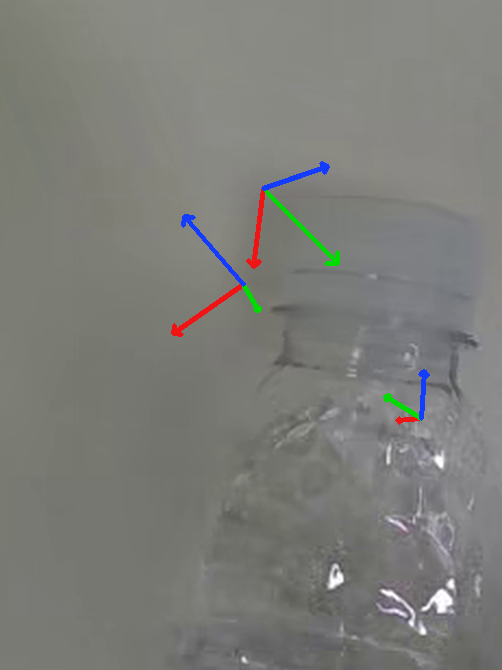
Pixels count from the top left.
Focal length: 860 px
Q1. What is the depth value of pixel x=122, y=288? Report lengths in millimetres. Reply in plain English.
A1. The distance from the camera to pixel x=122, y=288 is 178 mm.

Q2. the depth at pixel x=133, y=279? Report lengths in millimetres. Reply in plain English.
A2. The camera depth at pixel x=133, y=279 is 178 mm.

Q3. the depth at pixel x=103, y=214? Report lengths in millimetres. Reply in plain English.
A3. Relative to the camera, pixel x=103, y=214 sits at a depth of 180 mm.

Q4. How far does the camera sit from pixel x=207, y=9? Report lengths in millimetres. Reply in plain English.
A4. Relative to the camera, pixel x=207, y=9 sits at a depth of 180 mm.

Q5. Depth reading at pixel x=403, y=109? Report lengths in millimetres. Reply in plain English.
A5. Judging by eye, pixel x=403, y=109 is 175 mm from the camera.

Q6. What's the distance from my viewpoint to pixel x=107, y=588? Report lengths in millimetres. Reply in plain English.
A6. Along the camera's viewing axis, pixel x=107, y=588 is 173 mm out.

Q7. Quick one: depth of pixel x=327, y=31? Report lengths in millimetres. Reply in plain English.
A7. From the lens, pixel x=327, y=31 is about 177 mm away.

